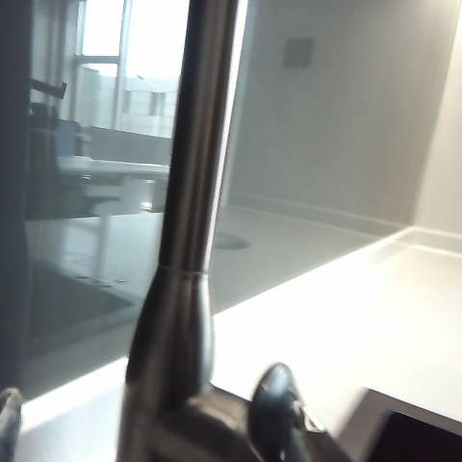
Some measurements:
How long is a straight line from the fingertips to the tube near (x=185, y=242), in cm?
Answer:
Looks like 10.2 cm.
